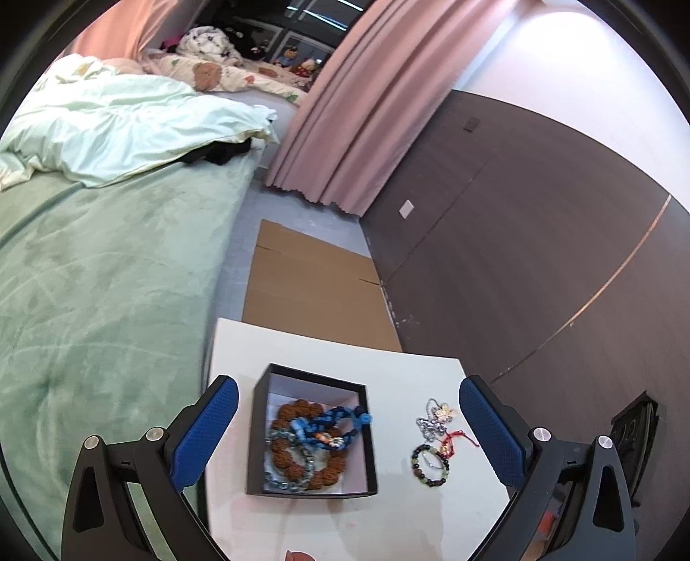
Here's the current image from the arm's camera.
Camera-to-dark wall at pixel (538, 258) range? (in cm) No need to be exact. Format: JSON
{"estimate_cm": 68}

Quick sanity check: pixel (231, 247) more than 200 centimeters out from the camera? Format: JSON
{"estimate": false}

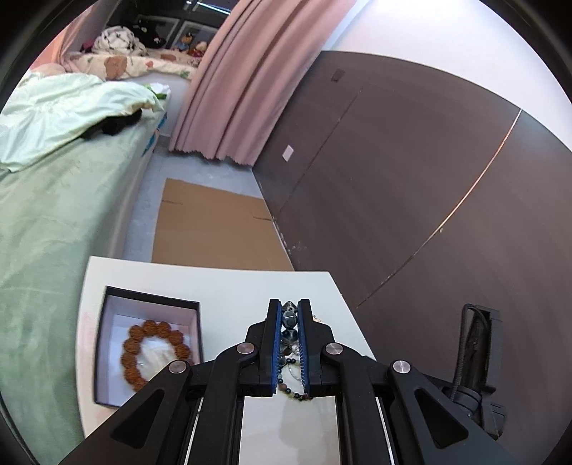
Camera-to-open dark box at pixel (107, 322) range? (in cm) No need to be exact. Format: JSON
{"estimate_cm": 16}

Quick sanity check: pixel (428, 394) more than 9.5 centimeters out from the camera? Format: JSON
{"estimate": false}

